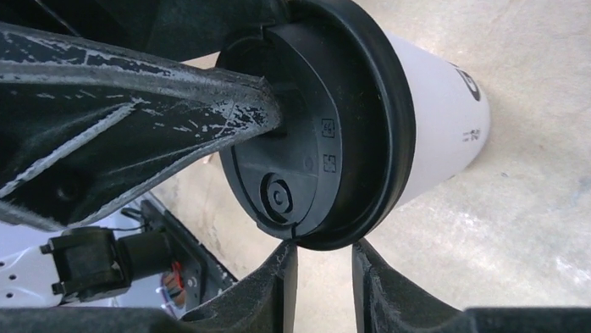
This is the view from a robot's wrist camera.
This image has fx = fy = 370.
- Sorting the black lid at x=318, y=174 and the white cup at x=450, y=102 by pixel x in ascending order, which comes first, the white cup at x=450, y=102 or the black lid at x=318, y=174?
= the black lid
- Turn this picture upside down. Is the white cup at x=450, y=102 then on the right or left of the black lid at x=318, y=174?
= left
